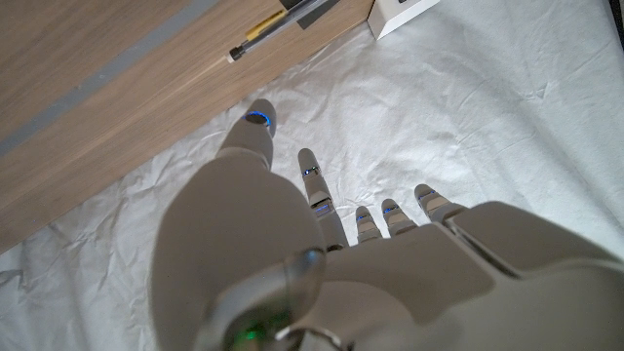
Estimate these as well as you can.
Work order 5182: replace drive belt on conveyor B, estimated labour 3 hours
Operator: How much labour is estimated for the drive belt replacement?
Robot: 3 hours
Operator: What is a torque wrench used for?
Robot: It is used to tighten a bolt or nut to a set torque.
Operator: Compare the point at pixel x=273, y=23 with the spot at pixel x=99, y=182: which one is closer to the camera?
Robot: point at pixel x=273, y=23
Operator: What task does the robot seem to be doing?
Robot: Unclear; its hand is open and empty
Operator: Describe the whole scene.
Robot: A light grey robot hand with five fingers reaches over a creased white cloth. To the upper left is a wood-grain surface with a grey stripe, and a slim grey and black object lies near its edge next to something yellow. Part of a white box-like object shows at the top.
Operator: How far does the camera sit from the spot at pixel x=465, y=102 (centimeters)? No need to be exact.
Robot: 45
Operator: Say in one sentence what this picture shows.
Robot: A pale robotic hand is held over a wrinkled white sheet beside a wood-grain surface with a thin stick-like object on it.
